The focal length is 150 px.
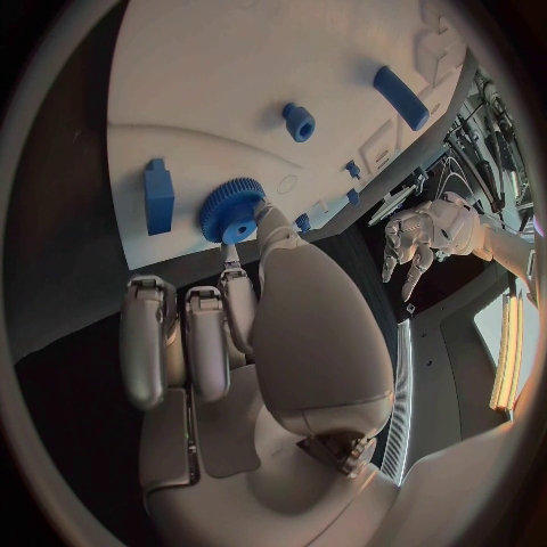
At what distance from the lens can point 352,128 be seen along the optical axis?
0.103 metres

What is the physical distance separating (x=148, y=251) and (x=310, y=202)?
0.671ft

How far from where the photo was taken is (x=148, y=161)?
55 millimetres

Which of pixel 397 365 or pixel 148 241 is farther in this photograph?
pixel 397 365

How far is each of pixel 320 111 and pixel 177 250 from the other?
151 millimetres

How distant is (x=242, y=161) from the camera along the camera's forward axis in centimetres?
9.2

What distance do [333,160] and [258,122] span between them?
0.113 meters

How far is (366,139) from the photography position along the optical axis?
0.130m

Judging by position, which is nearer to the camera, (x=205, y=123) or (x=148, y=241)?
(x=205, y=123)

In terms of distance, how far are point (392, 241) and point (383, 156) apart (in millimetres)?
116

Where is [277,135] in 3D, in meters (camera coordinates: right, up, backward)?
(0.005, 0.068, -0.079)

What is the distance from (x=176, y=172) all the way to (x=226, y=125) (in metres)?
0.036

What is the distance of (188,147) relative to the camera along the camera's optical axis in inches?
2.50

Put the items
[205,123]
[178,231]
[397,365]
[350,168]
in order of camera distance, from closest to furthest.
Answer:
[205,123] < [178,231] < [350,168] < [397,365]

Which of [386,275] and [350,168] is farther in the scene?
[386,275]

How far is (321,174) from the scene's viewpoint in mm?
158

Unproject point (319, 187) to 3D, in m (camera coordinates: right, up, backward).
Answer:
(0.067, 0.090, -0.182)

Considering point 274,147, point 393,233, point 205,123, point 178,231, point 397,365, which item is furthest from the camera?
point 397,365

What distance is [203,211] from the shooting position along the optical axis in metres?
0.106

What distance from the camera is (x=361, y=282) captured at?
1476 mm

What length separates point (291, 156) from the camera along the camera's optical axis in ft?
0.335

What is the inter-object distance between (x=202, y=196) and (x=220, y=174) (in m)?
0.019

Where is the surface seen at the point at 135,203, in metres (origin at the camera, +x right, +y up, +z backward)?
(-0.080, 0.034, -0.068)
